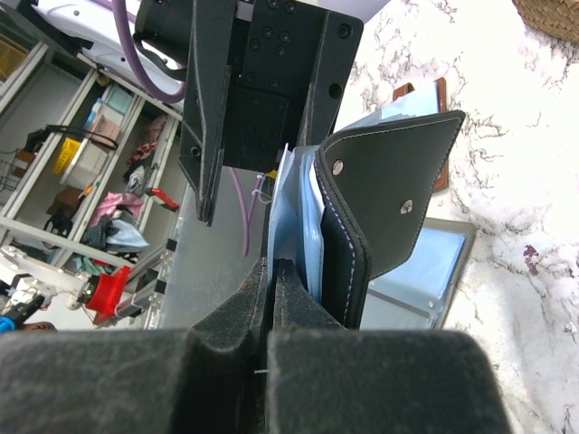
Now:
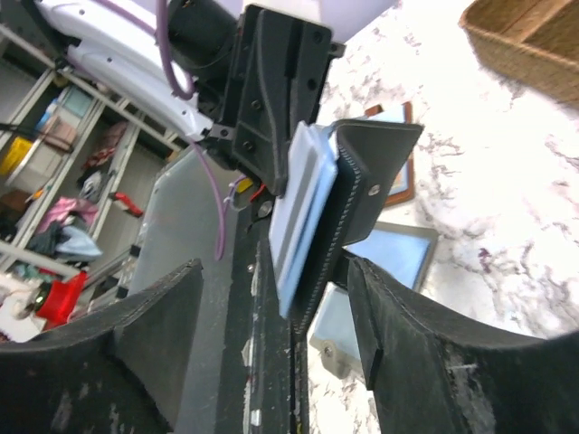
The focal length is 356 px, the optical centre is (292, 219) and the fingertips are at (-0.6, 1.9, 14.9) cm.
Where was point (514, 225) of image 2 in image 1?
[567, 218]
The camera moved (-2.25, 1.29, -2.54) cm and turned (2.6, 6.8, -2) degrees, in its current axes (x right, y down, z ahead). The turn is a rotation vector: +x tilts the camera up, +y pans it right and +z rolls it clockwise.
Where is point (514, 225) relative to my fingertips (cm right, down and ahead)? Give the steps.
Same point in image 1: (567, 218)
Lens distortion: small
With the camera's turn undone = (567, 218) rotated by (-2.6, -6.8, 2) degrees = (505, 242)
Disparity in y = 242 - 225 = 17 px
Pixels from centre = 242 - 219 = 23 px
Depth = (focal length × move down - pixels from centre × move ahead) / disparity = (356 × 1.29 - 23 × (-2.54)) / 17 = (459.24 - (-58.42)) / 17 = 517.66 / 17 = 30.5 cm
Right of the camera ≈ 19.3 cm
Down from the camera ≈ 0.5 cm
Offset = (right, down, depth) - fingertips = (19.3, 0.5, 30.5) - (-0.6, 1.9, 14.9) = (19.9, -1.4, 15.6) cm
Would closing now pinch that exact spot? no
